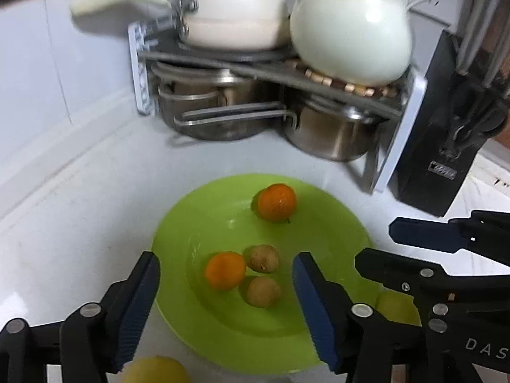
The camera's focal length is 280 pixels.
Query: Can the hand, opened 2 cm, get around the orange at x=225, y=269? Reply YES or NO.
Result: NO
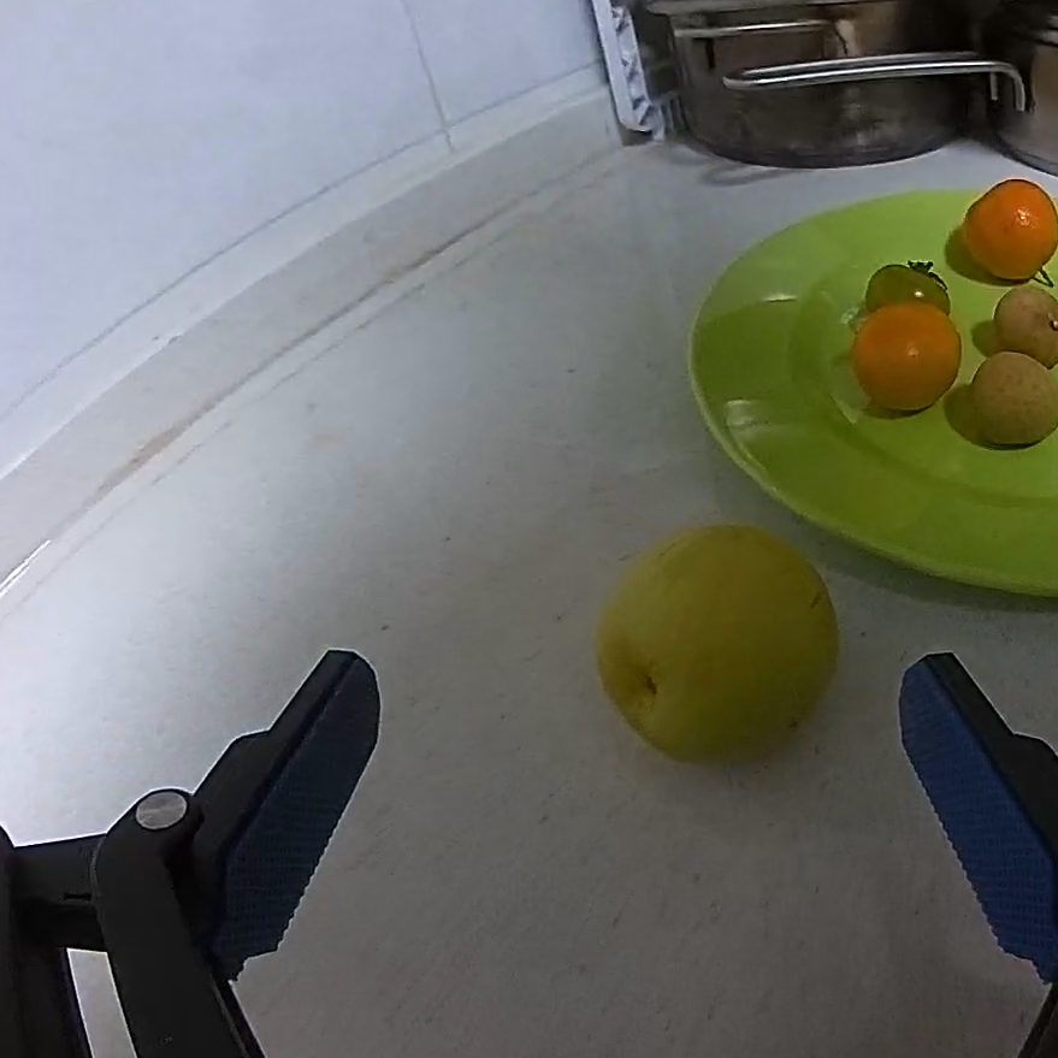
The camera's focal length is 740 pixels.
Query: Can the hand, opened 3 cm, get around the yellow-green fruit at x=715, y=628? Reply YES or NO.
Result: NO
